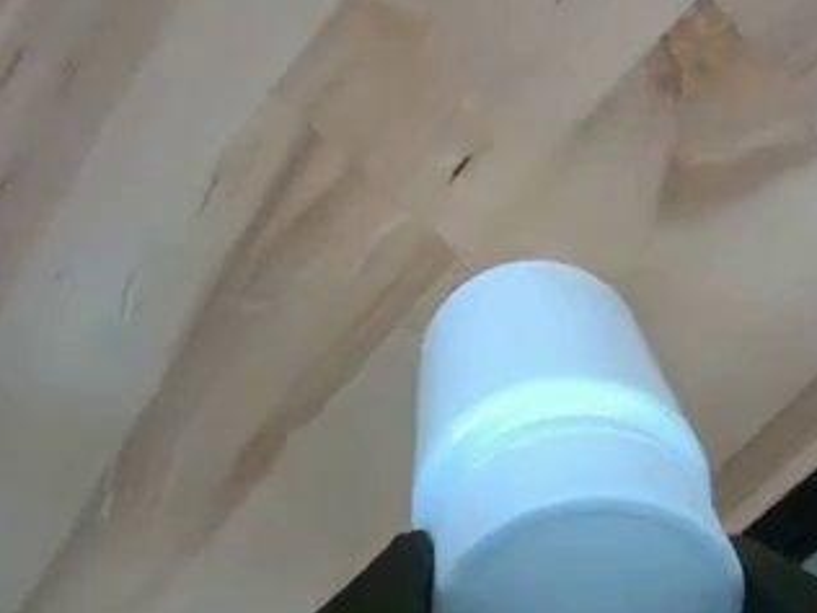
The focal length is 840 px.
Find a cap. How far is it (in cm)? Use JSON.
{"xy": [448, 508], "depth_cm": 9.7}
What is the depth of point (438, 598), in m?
0.09
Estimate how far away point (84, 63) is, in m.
0.14
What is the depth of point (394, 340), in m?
0.18
